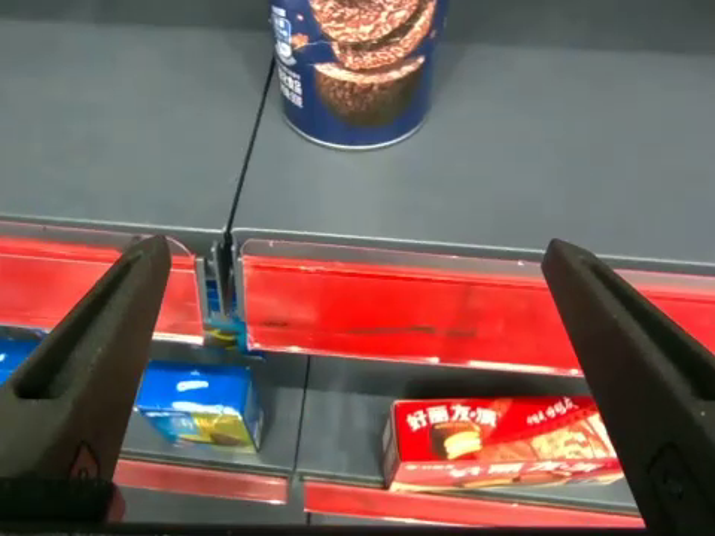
the depth at the spot at (x=371, y=136)?
20.3 cm or so.
Tell me the distance between the spot at (x=709, y=78) and the red box at pixel (x=507, y=444).
Just about 32.5 cm.
Depth order question: does the spot at (x=416, y=29) come after the spot at (x=486, y=441) going away from the camera? (Y/N)
N
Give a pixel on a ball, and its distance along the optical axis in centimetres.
I don't see a ball.
